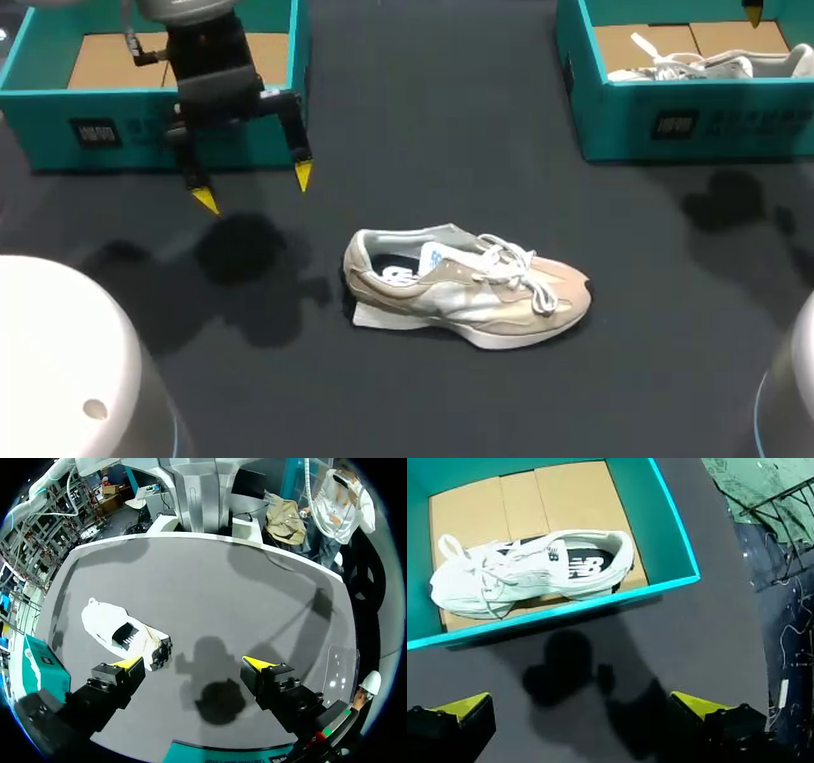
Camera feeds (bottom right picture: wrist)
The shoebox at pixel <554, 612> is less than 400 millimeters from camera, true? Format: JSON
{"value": true}
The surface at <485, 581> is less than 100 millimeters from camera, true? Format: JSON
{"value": false}
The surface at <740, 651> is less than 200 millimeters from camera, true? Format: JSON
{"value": false}
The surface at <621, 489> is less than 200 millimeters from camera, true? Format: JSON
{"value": false}
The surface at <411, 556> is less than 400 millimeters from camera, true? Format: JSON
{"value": true}
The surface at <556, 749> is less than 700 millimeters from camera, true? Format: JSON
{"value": true}
